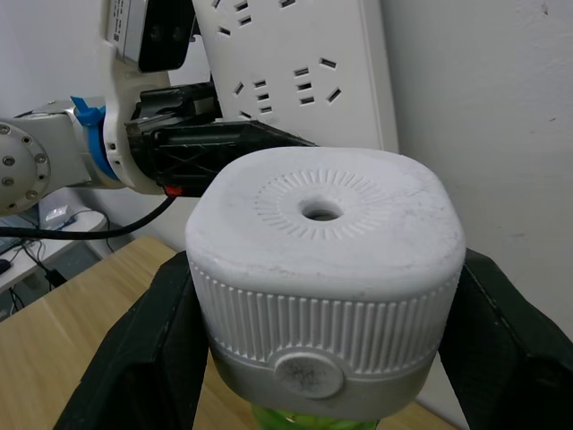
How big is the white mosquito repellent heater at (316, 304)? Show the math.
Physical size ~ 6.7 cm
Opposite edges: (301, 413), (339, 147)
Size in pixels = sqrt((339 - 301)**2 + (413 - 147)**2) = 269 px
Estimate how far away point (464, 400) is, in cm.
7.5
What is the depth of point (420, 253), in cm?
6.2
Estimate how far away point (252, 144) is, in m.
0.141
